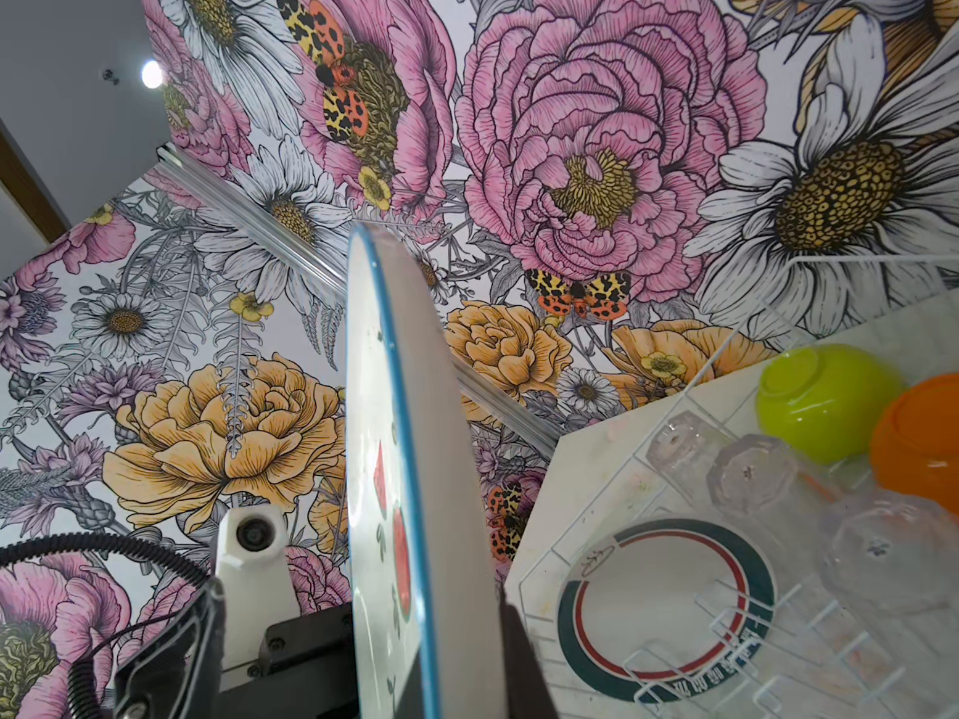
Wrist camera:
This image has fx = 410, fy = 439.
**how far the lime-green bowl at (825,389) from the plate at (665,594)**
Close to 8.2 in.

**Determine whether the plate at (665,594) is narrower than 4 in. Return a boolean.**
False

